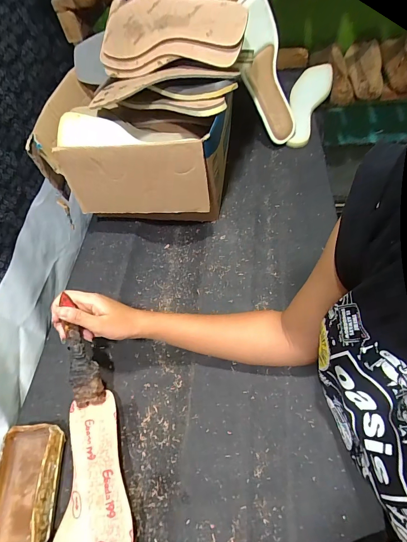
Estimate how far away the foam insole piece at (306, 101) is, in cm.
68.3
